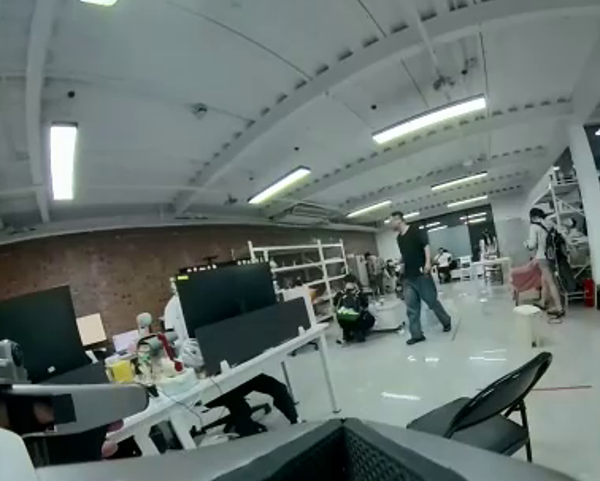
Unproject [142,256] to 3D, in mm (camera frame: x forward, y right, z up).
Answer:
(3615, -2497, -146)

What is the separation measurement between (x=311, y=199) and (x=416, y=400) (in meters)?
4.34

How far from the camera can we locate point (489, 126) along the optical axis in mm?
2696

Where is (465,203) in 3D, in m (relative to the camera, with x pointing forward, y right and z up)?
(4.540, 3.498, 0.957)

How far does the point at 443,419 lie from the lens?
712 millimetres

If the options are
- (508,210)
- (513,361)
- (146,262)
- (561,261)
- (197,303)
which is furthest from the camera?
(508,210)

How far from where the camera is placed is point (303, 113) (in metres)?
2.65

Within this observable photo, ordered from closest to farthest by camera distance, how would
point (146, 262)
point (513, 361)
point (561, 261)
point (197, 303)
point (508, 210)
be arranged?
point (197, 303), point (513, 361), point (561, 261), point (146, 262), point (508, 210)

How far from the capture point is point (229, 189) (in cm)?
419.6

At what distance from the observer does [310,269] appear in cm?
514.8

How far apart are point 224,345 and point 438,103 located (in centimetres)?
325.7

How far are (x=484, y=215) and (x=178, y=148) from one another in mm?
5556

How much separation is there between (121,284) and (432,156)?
5465mm

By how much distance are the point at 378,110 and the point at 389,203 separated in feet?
9.15

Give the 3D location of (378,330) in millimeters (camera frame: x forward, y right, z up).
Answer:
(3602, 1279, -1465)

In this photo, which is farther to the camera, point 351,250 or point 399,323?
point 351,250

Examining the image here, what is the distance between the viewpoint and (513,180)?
420.8cm

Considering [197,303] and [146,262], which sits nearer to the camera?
[197,303]

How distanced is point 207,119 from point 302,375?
297.0 centimetres

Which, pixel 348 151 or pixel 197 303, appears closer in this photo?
pixel 197 303

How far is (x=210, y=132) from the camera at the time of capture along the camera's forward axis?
104.61 inches

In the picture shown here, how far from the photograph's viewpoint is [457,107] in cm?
192.6

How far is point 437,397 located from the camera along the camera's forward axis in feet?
4.58
